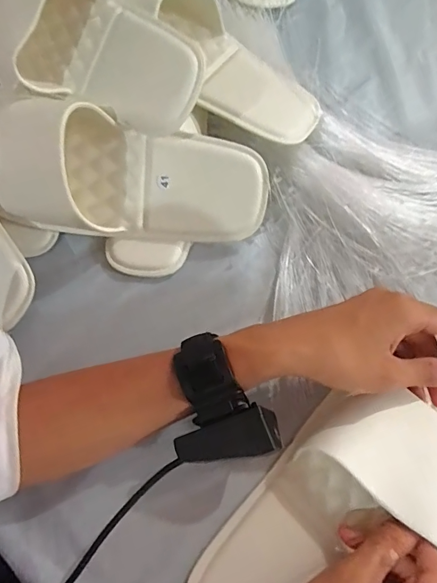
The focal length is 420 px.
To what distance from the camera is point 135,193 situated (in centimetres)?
36.6

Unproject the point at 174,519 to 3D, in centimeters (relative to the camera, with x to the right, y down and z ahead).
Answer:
(-3.4, 17.5, 32.0)

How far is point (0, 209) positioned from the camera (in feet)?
1.25

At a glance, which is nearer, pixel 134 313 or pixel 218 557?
pixel 218 557

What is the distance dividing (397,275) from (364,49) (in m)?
0.28

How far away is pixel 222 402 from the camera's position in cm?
28.8

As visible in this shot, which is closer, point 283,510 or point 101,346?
point 283,510

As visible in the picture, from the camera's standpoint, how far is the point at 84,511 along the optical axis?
0.33 metres

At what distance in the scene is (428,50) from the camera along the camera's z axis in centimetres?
45.8

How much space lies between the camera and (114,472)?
0.33 meters

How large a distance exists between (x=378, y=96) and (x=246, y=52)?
14.7 centimetres

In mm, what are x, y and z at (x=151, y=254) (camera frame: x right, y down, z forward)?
(-61, -34, 378)

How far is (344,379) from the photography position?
0.909ft

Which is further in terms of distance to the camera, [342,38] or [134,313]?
[342,38]

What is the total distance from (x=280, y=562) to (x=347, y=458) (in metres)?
0.09

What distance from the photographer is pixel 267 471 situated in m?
0.32

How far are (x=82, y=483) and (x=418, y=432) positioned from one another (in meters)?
0.26

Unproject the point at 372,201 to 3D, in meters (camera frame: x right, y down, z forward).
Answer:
(0.137, -0.080, 0.368)

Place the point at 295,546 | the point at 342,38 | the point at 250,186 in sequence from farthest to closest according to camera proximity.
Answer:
1. the point at 342,38
2. the point at 250,186
3. the point at 295,546

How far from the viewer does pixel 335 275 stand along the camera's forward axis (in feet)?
1.21

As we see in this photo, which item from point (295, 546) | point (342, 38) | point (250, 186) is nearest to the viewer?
point (295, 546)

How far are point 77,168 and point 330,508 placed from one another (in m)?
0.35

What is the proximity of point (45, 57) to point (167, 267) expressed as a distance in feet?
0.68
